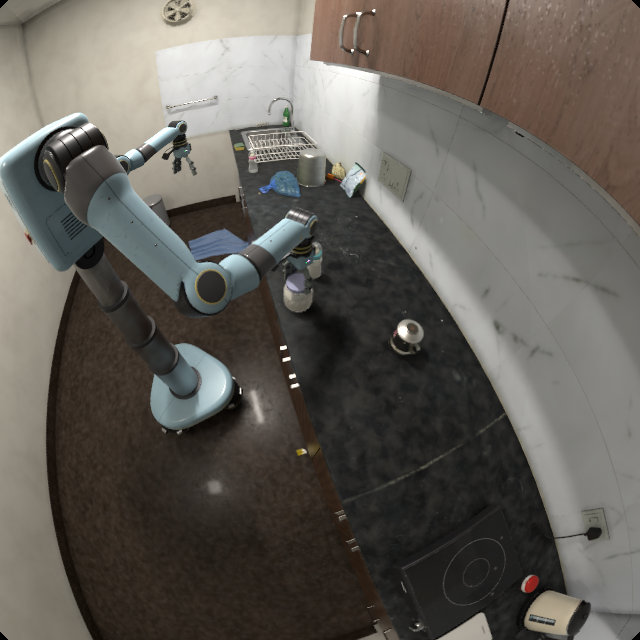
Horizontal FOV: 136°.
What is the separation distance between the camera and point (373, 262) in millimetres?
1056

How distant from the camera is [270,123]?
202.1 centimetres

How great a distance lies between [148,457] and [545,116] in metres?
2.024

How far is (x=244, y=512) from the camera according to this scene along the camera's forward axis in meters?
1.167

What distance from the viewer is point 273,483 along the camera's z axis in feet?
4.208

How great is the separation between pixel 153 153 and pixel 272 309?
2.897 ft

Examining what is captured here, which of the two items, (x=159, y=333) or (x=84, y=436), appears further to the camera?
(x=84, y=436)

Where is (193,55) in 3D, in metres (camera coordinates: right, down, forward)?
(-1.046, -2.187, 1.268)

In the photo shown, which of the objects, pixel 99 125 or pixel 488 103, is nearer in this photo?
pixel 488 103

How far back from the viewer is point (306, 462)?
1.369m

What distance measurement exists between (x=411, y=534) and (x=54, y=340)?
8.612 feet

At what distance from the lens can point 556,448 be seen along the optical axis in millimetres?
518

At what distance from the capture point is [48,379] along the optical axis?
1.267m

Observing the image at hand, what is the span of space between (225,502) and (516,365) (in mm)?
1513

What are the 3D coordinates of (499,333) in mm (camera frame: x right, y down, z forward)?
(572, 43, 726)

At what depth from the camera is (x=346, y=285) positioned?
97.2 cm

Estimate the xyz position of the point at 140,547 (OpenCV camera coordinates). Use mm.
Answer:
(-1049, 1329, 913)

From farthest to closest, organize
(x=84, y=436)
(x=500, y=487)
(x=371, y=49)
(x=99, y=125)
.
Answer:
(x=99, y=125)
(x=84, y=436)
(x=500, y=487)
(x=371, y=49)

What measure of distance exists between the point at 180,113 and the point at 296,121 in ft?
3.559

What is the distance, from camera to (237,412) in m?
1.495

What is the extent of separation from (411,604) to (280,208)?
1577 millimetres

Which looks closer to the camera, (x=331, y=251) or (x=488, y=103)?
(x=488, y=103)

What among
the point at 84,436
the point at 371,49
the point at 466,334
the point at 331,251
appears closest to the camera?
the point at 371,49
